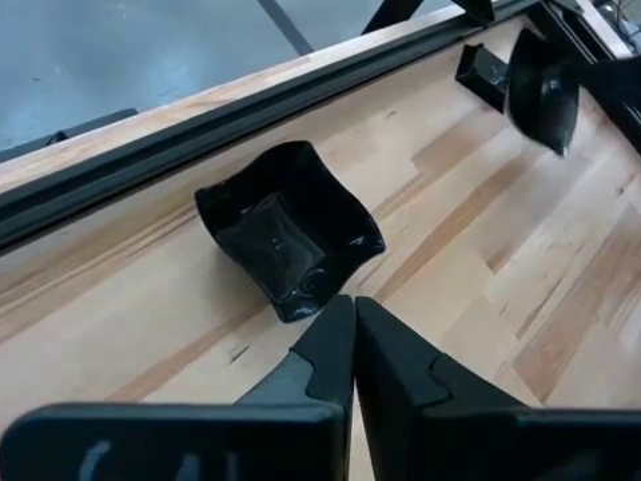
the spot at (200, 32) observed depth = 1424mm
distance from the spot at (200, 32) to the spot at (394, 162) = 1329mm
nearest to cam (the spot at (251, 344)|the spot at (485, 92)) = the spot at (251, 344)
